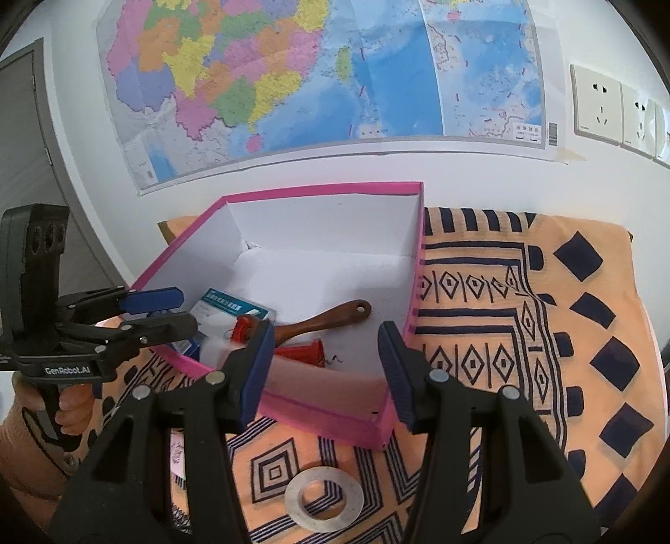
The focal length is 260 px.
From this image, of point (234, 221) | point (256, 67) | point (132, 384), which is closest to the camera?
point (132, 384)

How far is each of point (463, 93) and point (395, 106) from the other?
0.083m

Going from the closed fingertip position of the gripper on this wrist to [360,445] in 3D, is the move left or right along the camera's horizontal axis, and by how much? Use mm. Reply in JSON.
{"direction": "right", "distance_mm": 26}

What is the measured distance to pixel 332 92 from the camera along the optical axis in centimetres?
26.7

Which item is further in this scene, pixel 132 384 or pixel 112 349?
pixel 132 384

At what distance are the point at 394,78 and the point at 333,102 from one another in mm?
83

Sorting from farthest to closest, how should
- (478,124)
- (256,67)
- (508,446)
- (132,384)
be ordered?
(256,67), (132,384), (478,124), (508,446)

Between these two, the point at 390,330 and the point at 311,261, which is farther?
the point at 311,261

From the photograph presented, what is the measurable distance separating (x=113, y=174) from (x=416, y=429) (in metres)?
0.988

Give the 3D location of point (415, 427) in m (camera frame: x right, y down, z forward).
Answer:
(0.027, 0.049, 0.062)

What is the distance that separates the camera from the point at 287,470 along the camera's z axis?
15.8 centimetres

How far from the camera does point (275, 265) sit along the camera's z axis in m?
0.372

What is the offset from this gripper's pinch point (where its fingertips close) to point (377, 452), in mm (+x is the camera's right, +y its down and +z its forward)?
(40, 112, 29)

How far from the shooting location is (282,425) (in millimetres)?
194

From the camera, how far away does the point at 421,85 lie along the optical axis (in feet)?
0.722

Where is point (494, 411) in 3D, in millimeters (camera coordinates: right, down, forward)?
(53, 46, 57)

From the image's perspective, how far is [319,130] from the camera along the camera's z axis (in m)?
0.308

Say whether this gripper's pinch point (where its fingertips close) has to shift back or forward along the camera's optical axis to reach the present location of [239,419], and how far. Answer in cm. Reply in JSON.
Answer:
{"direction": "back", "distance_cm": 6.4}

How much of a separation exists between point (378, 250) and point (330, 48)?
26.8 centimetres

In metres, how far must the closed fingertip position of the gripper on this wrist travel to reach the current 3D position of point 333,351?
0.124

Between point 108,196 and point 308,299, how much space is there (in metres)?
0.997

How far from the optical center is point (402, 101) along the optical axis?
0.795ft

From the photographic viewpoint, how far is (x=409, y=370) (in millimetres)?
80

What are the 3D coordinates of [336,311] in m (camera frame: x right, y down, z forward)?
(0.011, 0.049, 0.262)

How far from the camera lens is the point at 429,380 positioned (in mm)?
72

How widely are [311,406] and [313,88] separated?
331mm

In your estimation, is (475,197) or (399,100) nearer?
(399,100)
